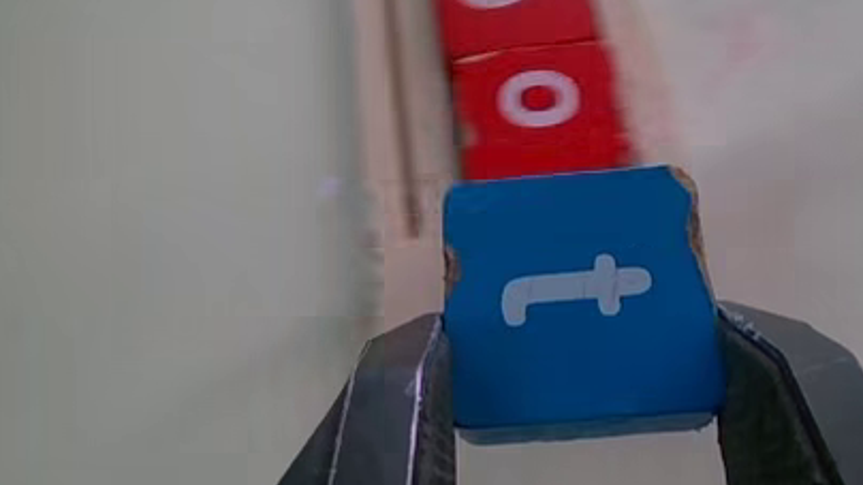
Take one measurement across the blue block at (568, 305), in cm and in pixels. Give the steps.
Real span ≈ 3.1 cm
Edges: (445, 316), (711, 293)
Span in pixels = √((711 − 445)² + (316 − 293)²) = 267 px
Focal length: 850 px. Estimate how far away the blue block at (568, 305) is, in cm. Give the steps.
Distance from the camera = focal length × real span / span in pixels = 850 × 3.1 / 267 = 9.9 cm
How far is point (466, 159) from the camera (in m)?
0.16
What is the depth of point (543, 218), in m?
0.10
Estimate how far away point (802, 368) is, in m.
0.07
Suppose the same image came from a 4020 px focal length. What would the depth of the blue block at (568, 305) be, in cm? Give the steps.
Distance from the camera = focal length × real span / span in pixels = 4020 × 3.1 / 267 = 46.7 cm
